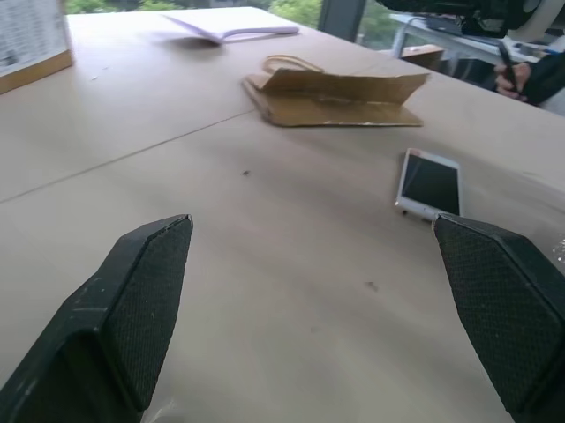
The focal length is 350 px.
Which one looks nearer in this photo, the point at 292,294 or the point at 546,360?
the point at 546,360

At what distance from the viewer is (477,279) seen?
7.8 cm

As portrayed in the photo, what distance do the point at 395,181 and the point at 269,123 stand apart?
13.5 cm

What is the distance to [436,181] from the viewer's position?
303 mm

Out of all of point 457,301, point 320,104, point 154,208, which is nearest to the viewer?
point 457,301

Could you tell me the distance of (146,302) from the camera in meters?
0.07

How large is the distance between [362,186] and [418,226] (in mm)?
55

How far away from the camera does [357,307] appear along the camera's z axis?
18.9 centimetres

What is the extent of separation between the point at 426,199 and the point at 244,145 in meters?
0.16

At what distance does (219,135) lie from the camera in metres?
0.31

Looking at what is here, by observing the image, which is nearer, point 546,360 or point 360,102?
point 546,360

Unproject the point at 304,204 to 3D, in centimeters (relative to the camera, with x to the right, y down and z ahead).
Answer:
(1.6, -0.6, 25.1)

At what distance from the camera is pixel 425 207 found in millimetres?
269

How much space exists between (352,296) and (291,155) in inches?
5.88

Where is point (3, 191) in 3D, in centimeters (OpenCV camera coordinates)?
(-17.0, -1.3, 20.9)

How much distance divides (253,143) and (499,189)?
23.5 cm

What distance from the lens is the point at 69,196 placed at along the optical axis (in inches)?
8.53

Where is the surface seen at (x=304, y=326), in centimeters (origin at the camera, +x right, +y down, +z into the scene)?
(1.1, 5.7, 17.5)

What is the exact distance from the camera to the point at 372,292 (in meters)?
0.20

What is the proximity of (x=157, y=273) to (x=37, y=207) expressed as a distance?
17.7 centimetres

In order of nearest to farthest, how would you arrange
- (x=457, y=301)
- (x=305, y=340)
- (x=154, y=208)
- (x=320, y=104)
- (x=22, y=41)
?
(x=457, y=301) < (x=305, y=340) < (x=154, y=208) < (x=22, y=41) < (x=320, y=104)

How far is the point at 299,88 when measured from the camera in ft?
1.24

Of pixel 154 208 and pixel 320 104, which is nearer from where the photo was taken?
pixel 154 208
